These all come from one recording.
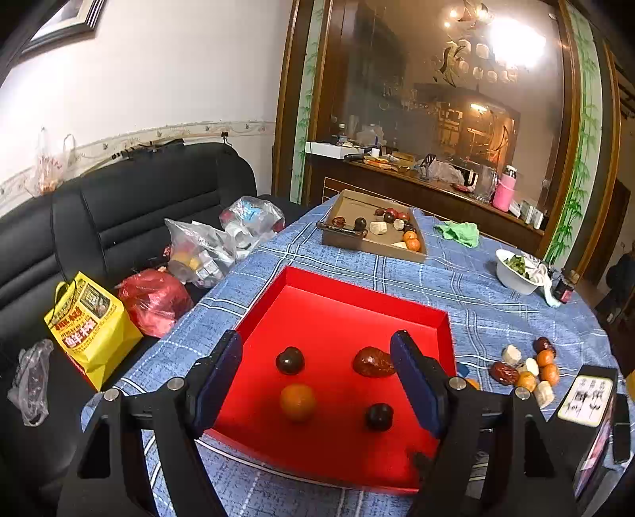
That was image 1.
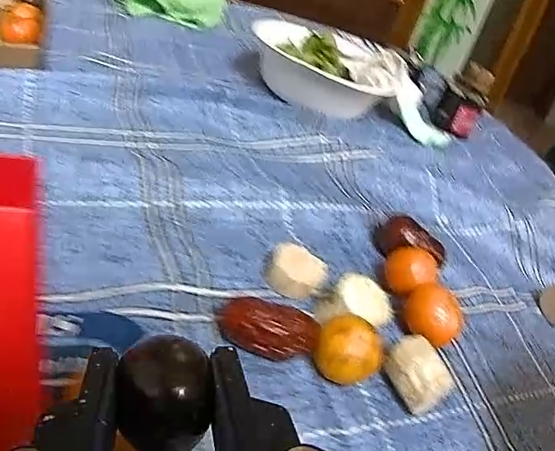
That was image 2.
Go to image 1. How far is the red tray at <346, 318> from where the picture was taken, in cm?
~30.7 centimeters
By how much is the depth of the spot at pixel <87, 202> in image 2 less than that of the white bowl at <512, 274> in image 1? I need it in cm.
13.2 centimeters
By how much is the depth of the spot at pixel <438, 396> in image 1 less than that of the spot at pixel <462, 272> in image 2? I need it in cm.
29.0 centimeters
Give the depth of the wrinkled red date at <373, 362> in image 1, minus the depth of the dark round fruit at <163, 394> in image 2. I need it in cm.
12.2 centimeters
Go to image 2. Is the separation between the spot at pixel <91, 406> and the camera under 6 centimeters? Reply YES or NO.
NO
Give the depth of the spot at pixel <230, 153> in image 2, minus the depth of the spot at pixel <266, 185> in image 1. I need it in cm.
-125.4 centimeters
